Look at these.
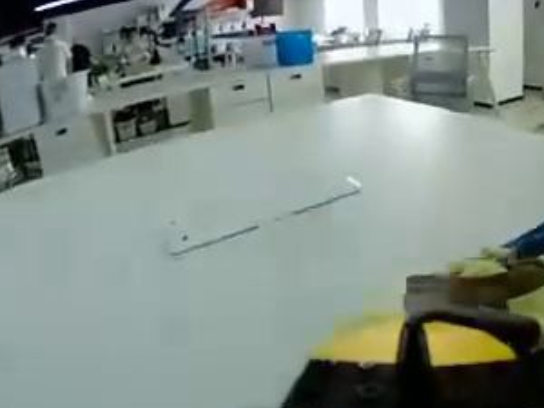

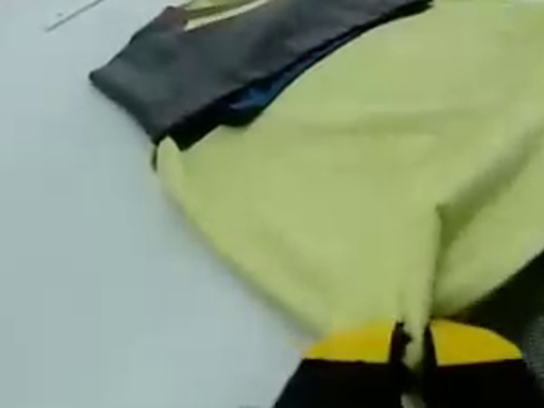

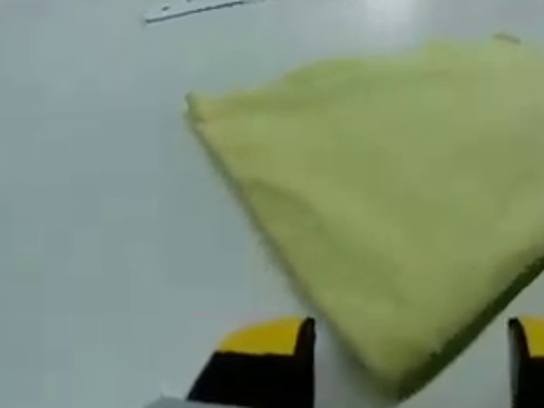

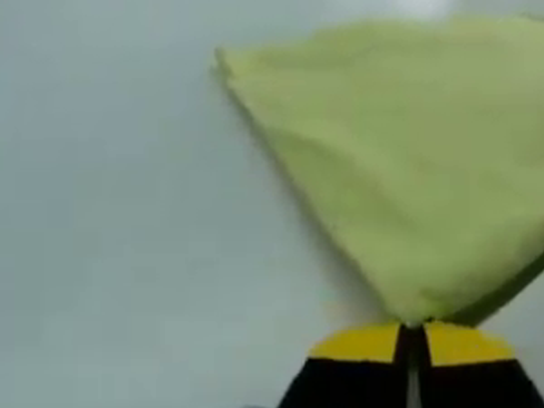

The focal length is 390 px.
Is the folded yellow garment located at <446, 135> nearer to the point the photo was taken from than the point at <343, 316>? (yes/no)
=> no
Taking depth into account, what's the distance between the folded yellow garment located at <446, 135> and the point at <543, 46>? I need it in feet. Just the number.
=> 0.6
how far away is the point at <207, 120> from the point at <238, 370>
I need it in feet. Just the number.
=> 0.4
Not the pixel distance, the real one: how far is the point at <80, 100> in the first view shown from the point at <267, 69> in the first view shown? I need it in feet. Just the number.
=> 4.2
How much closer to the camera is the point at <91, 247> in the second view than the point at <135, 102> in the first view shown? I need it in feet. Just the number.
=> 6.8
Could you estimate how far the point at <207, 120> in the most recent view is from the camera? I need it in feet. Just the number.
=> 0.7
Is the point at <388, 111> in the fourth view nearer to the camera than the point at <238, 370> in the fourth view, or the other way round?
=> point at <238, 370> in the fourth view
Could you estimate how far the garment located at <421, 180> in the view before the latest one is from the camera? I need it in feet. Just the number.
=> 0.7
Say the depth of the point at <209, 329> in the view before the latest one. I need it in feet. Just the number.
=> 0.5
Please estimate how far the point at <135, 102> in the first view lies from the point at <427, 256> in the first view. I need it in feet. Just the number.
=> 7.5
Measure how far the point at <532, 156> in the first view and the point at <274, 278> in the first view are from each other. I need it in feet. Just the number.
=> 1.6
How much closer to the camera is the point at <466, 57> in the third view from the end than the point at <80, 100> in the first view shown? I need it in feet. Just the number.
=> 6.3
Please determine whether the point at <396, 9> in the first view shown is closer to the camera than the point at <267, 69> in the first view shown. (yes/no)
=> no
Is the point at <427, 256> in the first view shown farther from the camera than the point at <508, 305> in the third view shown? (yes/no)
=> yes
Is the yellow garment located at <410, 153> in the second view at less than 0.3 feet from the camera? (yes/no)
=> no
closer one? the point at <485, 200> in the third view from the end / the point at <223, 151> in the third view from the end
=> point at <485, 200> in the third view from the end
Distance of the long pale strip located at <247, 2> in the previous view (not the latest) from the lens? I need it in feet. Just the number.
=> 1.4
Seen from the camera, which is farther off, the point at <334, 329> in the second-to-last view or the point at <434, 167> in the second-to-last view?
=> point at <434, 167> in the second-to-last view
